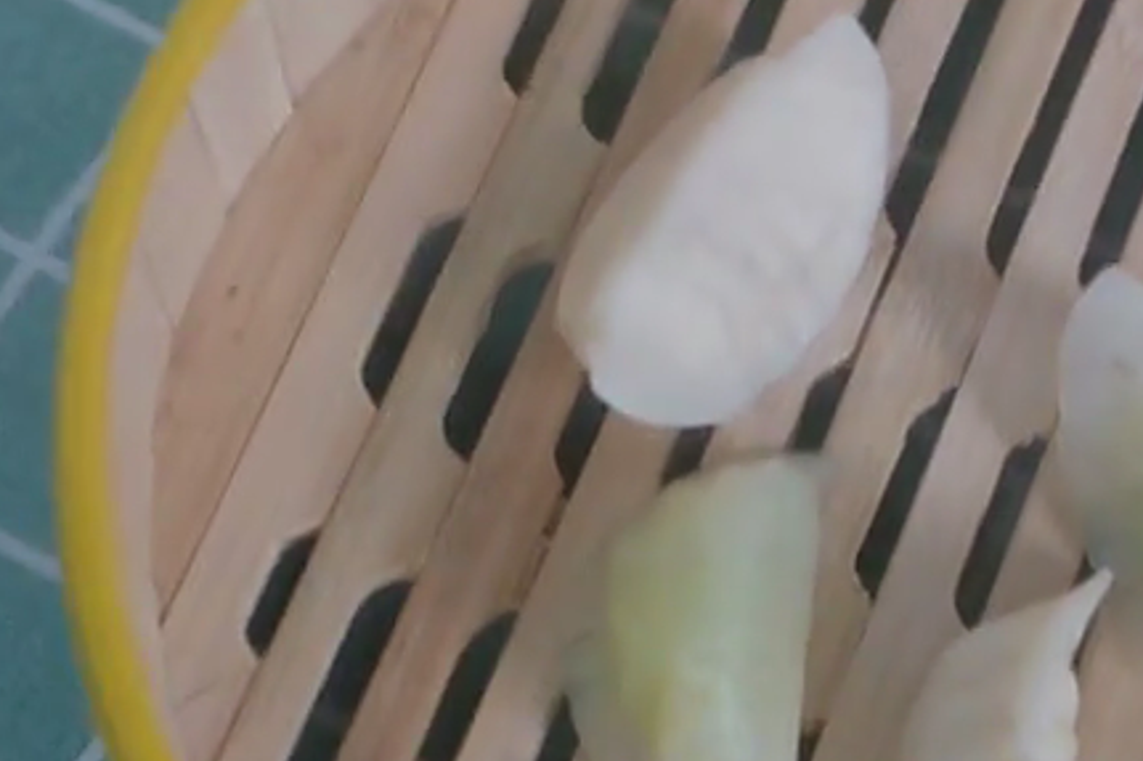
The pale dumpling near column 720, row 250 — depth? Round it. The camera is 30 cm from the pale dumpling near column 720, row 250.
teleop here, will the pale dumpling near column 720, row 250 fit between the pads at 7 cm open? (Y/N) Y
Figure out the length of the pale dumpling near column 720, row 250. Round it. Approximately 6 cm.
